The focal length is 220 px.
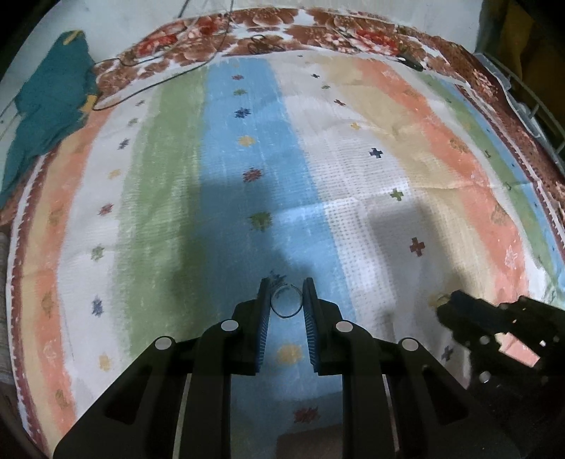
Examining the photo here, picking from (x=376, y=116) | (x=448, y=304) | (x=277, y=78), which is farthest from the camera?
(x=277, y=78)

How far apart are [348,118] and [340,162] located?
0.091 metres

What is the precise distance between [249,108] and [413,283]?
0.962ft

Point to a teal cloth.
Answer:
(46, 117)

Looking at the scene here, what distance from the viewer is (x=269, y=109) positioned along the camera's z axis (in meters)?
0.264

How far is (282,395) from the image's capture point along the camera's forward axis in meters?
0.136

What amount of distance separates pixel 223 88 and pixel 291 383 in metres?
0.402

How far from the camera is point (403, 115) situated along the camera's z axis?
10.89 inches

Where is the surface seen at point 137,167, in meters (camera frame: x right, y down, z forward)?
(-0.191, -0.084, 0.221)

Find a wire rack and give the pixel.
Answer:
(530, 105)

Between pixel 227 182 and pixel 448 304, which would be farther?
pixel 227 182

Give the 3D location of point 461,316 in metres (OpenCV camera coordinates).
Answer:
(0.118, 0.057, 0.103)

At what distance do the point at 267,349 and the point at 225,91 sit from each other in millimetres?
356

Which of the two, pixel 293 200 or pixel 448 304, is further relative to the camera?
pixel 293 200

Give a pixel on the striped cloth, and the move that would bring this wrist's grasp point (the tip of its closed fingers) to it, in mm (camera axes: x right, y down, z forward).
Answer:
(353,169), offset (72, -103, 88)

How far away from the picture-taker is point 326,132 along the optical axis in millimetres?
243

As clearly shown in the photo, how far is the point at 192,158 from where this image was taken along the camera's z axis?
0.227 meters

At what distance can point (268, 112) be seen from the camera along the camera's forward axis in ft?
0.855

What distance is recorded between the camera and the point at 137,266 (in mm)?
171

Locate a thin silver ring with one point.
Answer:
(286, 304)

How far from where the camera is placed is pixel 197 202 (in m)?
0.203
